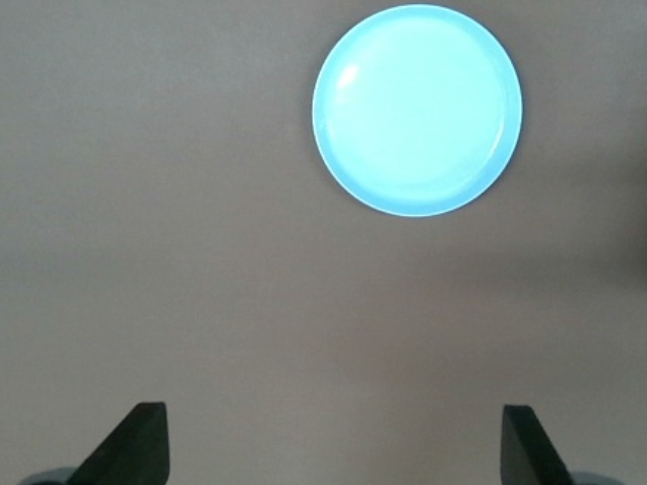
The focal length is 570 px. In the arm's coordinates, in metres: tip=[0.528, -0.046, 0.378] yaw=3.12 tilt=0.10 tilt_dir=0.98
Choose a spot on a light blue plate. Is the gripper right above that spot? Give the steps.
Light blue plate: pixel (415, 110)
Spot straight below the gripper: (380, 218)
Gap right in the picture ≈ 0.033 m
Gap up in the picture ≈ 0.101 m
Picture right, in the arm's axes = (cos(yaw), sin(yaw)) = (cos(3.12), sin(3.12)) = (-1.000, 0.022)
Picture up, in the arm's axes = (-sin(yaw), cos(yaw)) = (-0.022, -1.000)
Move = gap right * picture right + gap up * picture up = 0.033 * (-1.000, 0.022) + 0.101 * (-0.022, -1.000) = (-0.035, -0.100) m
New position = tip + move = (0.528, -0.046) + (-0.035, -0.100) = (0.493, -0.146) m
Length of the move = sqrt((-0.035)^2 + (-0.100)^2) = 0.106 m
Lined up (within 0.02 m)? 0.106 >= 0.02, so no
